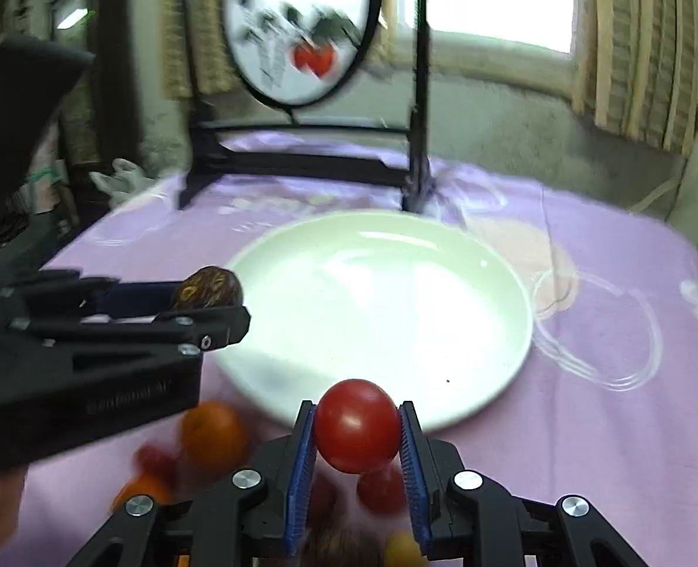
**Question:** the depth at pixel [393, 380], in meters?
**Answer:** ~0.244 m

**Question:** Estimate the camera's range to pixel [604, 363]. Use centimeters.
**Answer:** ~23.4 cm

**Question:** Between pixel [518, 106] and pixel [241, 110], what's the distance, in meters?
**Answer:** ~0.918 m

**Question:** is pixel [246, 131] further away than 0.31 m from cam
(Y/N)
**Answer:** Y

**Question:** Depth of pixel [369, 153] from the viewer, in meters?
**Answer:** ~0.595 m

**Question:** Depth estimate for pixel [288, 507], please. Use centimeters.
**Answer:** ~6.7 cm

